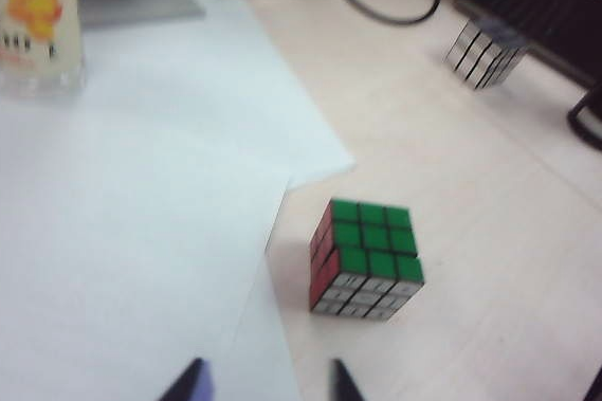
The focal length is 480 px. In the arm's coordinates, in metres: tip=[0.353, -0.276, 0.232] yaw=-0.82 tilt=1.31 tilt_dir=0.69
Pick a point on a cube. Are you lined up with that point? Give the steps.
Cube: at (364, 256)
Spot straight below the gripper: below the image
Gap right in the image ≈ 0.072 m
Gap up in the image ≈ 0.136 m
Image right, in the arm's axes = (cos(yaw), sin(yaw)) = (cos(-0.82), sin(-0.82)) = (0.682, -0.731)
Image up, in the arm's axes = (-sin(yaw), cos(yaw)) = (0.731, 0.682)
Move = gap right × image right + gap up × image up = 0.072 × (0.682, -0.731) + 0.136 × (0.731, 0.682) = (0.149, 0.040) m
Goal = tip + move = (0.353, -0.276) + (0.149, 0.040) = (0.502, -0.236) m
Distance to move = √(0.149² + 0.040²) = 0.154 m
Lined up (within 0.02 m)? 0.154 ≥ 0.02, so no
